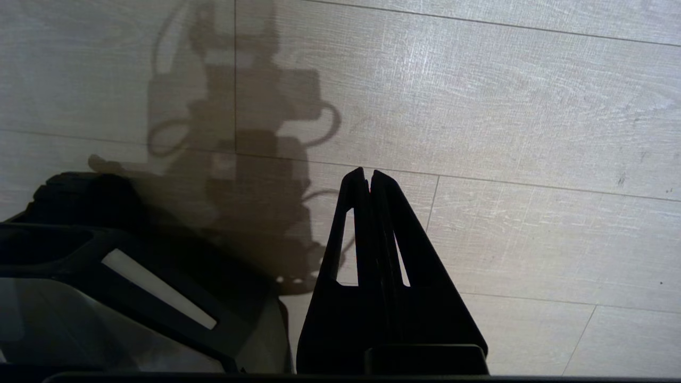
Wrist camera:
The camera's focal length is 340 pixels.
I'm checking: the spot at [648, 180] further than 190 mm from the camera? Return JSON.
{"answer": true}
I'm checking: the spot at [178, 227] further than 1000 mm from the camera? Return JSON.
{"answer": false}
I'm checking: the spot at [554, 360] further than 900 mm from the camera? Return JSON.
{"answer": false}
